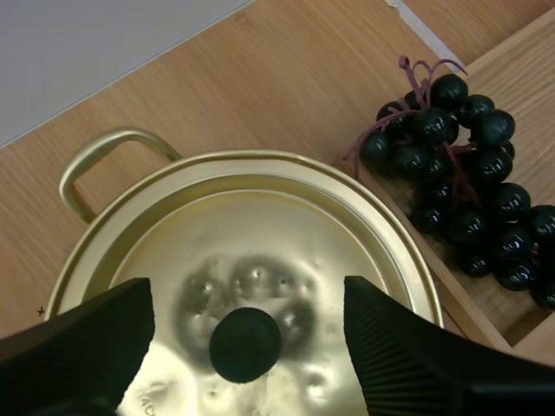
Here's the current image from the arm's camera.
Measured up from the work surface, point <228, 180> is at 0.071 m.
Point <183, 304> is 0.072 m above the work surface.
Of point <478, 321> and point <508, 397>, point <508, 397> is higher.
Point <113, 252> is 0.072 m above the work surface.
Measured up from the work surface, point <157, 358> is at 0.071 m.
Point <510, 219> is 0.053 m above the work surface.
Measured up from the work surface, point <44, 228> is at 0.000 m.
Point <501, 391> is 0.172 m above the work surface.
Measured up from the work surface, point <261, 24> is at 0.000 m.
